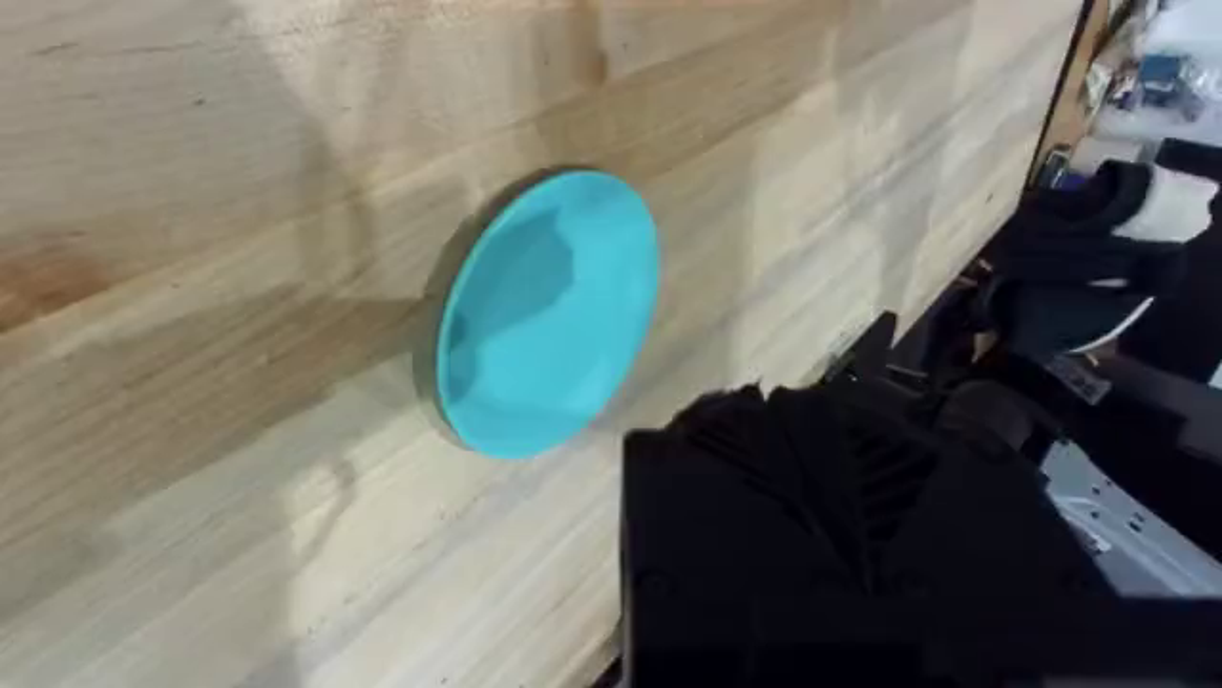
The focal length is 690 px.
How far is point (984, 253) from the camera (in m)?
1.453
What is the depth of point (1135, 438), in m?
1.846
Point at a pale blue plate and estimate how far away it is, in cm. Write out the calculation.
Location: (554, 295)
Opposite edges: (480, 449), (616, 178)
Apparent size = √((616 − 480)² + (449 − 178)²) = 303 px
True size ≈ 11.2 cm
Distance from the camera = focal length × true size ÷ apparent size = 690 × 11.2 ÷ 303 = 25.5 cm
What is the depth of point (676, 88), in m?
0.279
